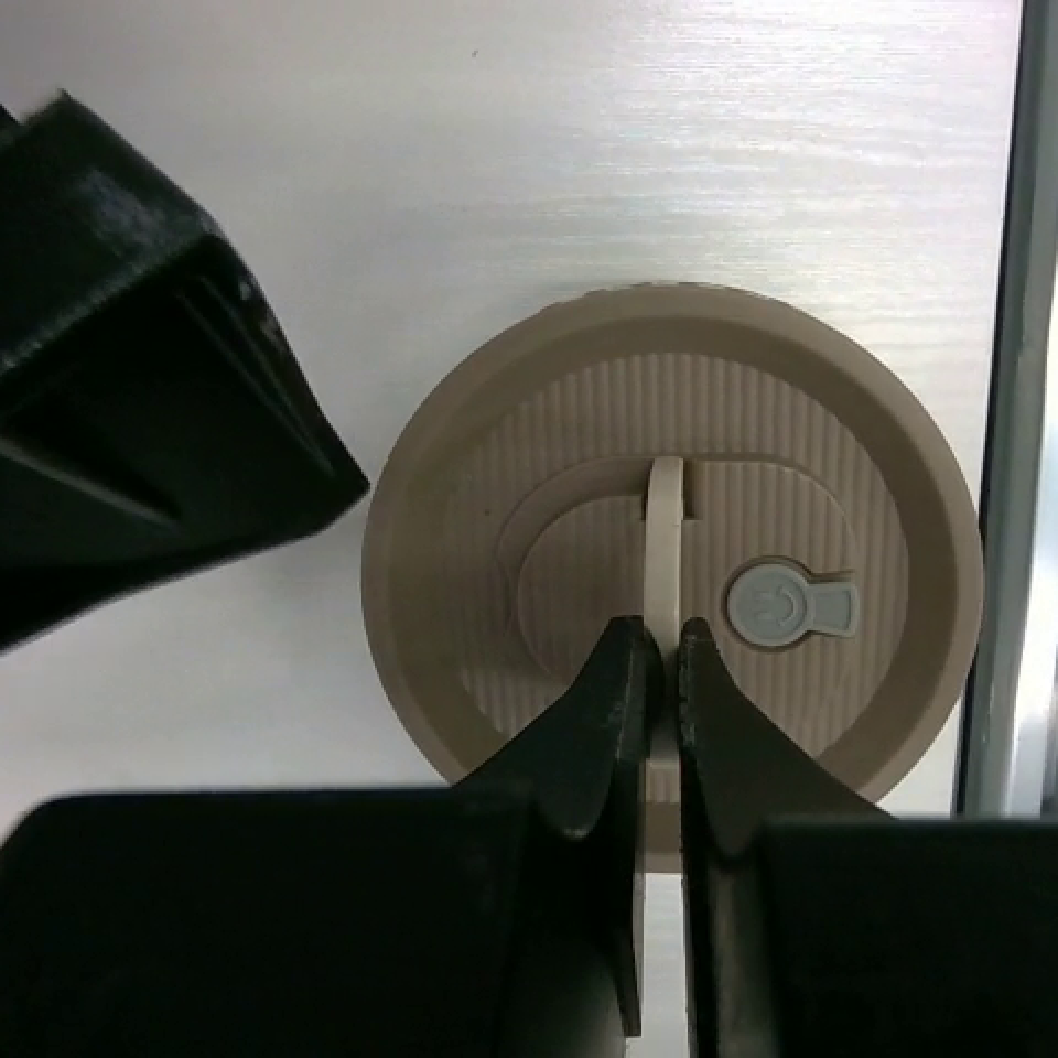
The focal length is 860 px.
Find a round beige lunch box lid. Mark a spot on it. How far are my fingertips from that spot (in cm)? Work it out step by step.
Where the fingertips would meet: at (660, 641), depth ≈ 14.9 cm
Round beige lunch box lid: at (503, 538), depth ≈ 16.1 cm
Forward = object depth - fingertip depth = 16.1 - 14.9 = 1.2 cm
Right of the fingertips ≈ -2.9 cm
Down from the fingertips ≈ -1.8 cm
Straight-line distance = √(forward² + right² + down²) = √(1.2² + (-2.9)² + (-1.8)²) = 3.6 cm
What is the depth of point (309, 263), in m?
0.171
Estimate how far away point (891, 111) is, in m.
0.172
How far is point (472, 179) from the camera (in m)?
0.169
